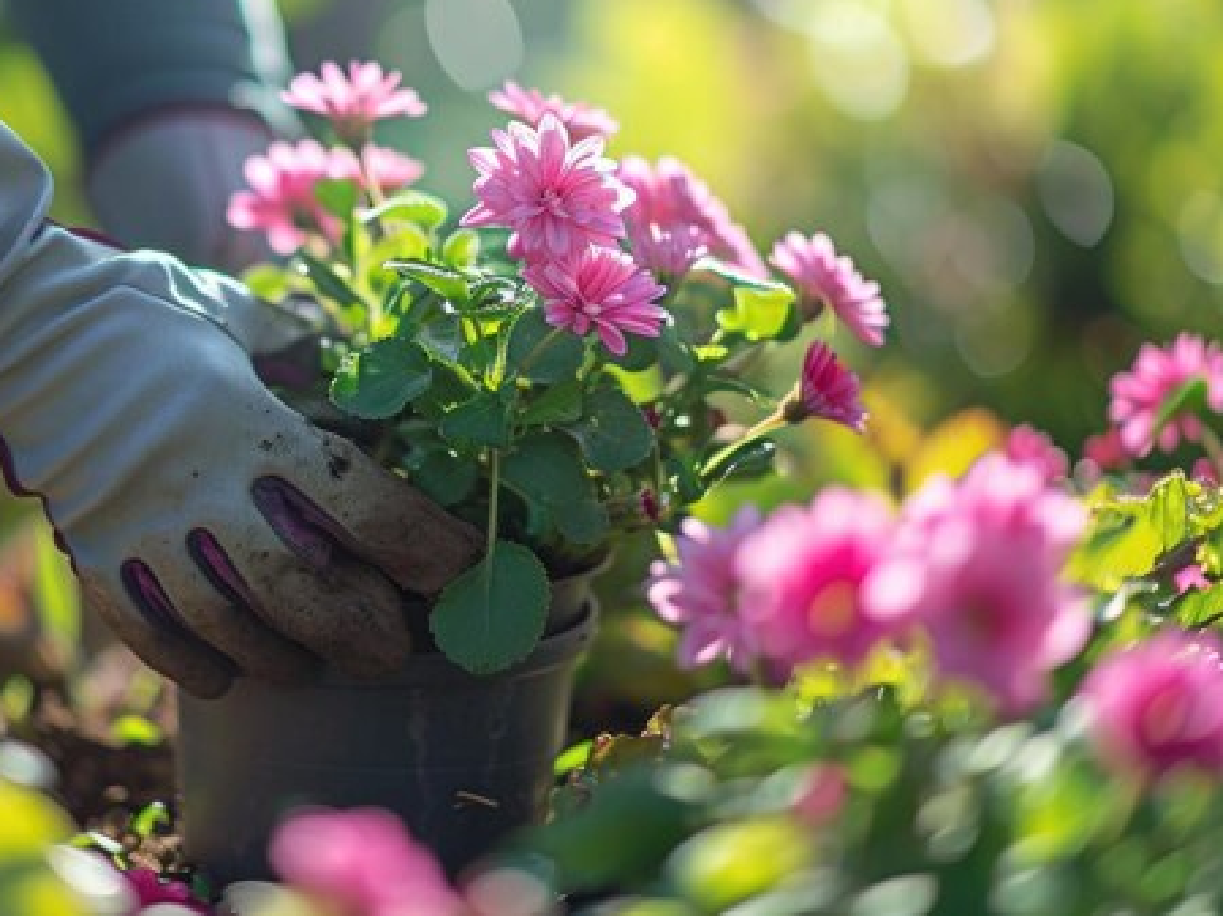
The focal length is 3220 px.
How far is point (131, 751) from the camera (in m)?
1.062
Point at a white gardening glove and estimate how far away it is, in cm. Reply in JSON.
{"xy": [120, 400], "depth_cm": 86.2}
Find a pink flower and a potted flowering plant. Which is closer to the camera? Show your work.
Pink flower: at (990, 577), depth ≈ 65.7 cm
Potted flowering plant: at (509, 428), depth ≈ 84.4 cm
Comparison: 65.7 < 84.4
Answer: pink flower
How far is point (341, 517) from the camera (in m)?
0.852
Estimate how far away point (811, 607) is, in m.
0.673
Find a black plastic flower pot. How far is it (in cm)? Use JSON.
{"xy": [384, 748], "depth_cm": 88.6}
